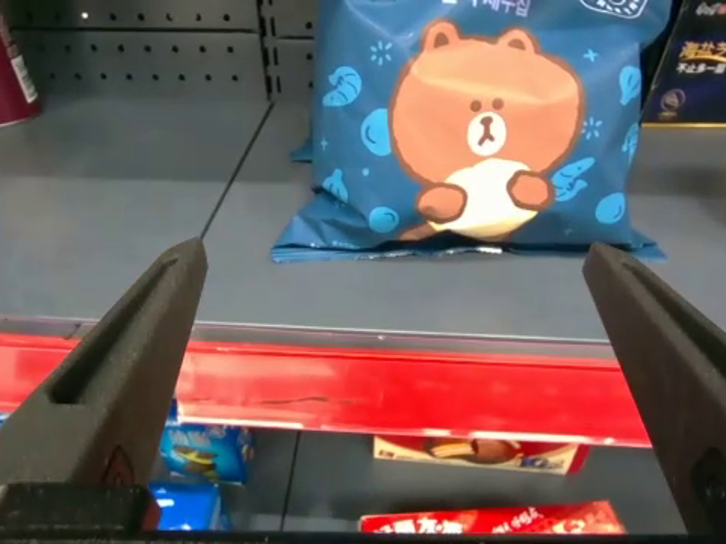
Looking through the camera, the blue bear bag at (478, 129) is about 246 mm away.
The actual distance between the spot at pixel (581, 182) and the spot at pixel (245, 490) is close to 542 mm.
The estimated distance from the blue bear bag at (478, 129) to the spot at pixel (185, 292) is 185 mm.
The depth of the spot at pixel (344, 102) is 248 mm.
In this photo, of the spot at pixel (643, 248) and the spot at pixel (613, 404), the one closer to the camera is the spot at pixel (613, 404).
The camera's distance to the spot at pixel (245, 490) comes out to 608 mm.
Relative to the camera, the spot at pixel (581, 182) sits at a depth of 246 mm.
